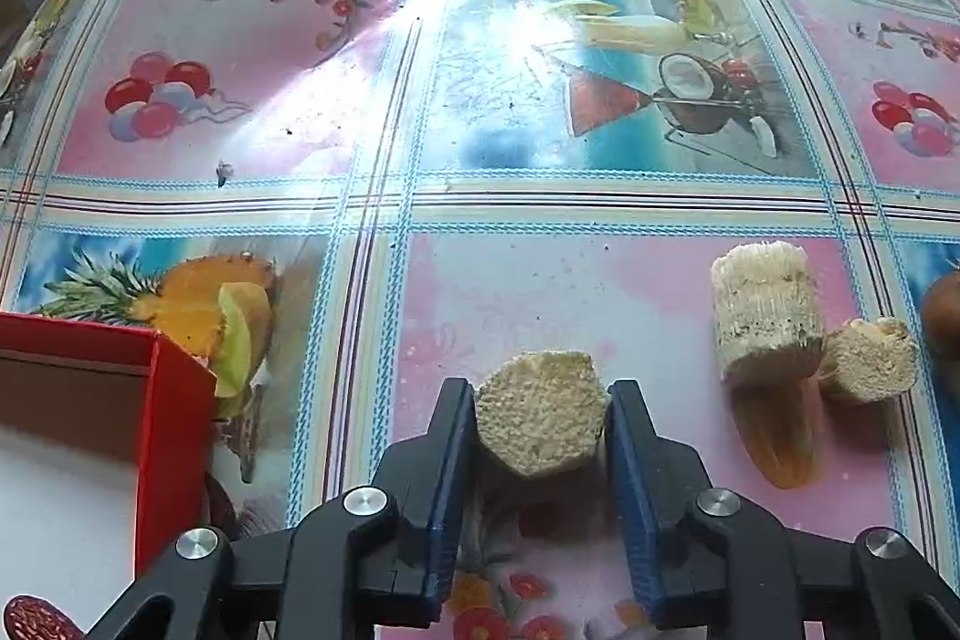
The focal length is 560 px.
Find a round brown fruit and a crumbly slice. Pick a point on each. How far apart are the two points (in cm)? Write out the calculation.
Round brown fruit: pixel (957, 317), depth: about 12.2 cm
Crumbly slice: pixel (542, 408), depth: about 11.2 cm
Offset across the image: about 11.5 cm
Depth offset = 12.2 - 11.2 = 1.0 cm
Straight-line distance = sqrt(offset across the image^2 + depth offset^2) = sqrt(11.5^2 + 1.0^2) = 11.5 cm
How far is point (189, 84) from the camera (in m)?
0.178
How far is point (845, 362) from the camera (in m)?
0.122
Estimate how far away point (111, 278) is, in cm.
14.6
